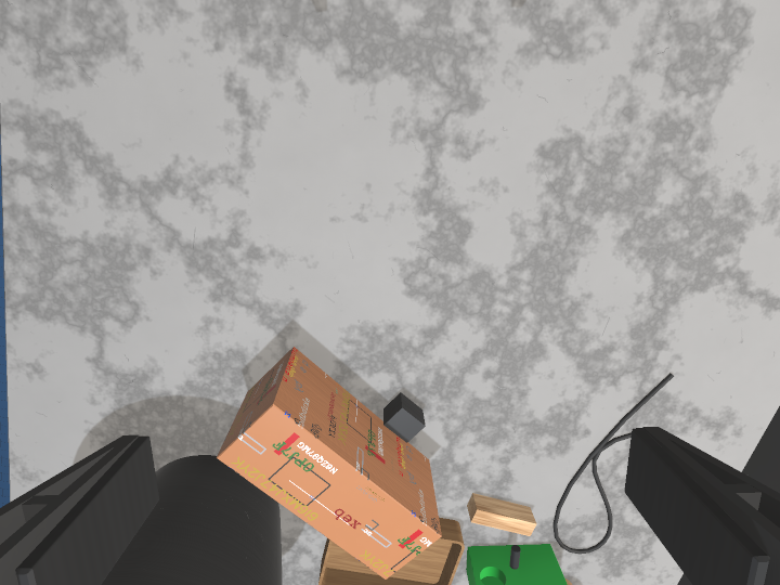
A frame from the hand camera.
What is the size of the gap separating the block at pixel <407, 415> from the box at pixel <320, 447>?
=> 1 cm
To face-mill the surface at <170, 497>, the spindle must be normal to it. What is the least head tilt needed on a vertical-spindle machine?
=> 79 deg
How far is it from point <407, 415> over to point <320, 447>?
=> 10 cm
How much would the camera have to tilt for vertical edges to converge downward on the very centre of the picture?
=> 19 deg
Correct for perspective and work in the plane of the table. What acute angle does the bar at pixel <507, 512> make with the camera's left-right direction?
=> 18 deg
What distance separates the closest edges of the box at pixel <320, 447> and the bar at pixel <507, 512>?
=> 6 cm
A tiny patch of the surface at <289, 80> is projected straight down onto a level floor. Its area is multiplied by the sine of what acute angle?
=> 90 deg
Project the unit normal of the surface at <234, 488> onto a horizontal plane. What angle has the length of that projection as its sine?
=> 78 deg
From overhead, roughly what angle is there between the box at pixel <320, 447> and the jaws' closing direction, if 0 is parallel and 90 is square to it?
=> 46 deg
